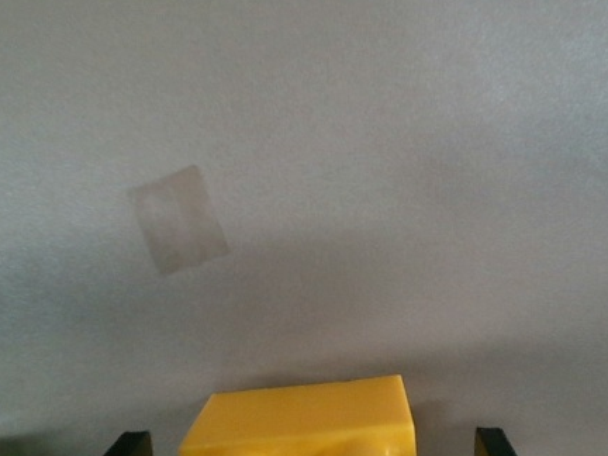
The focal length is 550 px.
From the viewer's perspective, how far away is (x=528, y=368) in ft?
0.563

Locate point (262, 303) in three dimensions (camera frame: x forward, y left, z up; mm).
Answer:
(176, 13, -24)

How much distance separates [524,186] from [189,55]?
0.112 meters

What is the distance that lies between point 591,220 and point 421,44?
0.078 meters

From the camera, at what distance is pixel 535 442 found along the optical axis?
0.569ft

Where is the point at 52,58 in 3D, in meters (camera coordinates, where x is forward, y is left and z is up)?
(0.174, 0.077, 0.052)

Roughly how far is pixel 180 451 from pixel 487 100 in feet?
0.442

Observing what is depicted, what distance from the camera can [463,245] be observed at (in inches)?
6.70

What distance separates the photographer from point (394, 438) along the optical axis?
141 mm

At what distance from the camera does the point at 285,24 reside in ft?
0.553

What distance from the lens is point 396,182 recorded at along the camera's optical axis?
170 millimetres

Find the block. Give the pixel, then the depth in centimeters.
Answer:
(306, 446), 14.3 centimeters

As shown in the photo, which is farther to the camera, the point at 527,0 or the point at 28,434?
the point at 28,434

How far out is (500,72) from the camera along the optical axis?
165 millimetres

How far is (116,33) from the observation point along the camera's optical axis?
172 mm
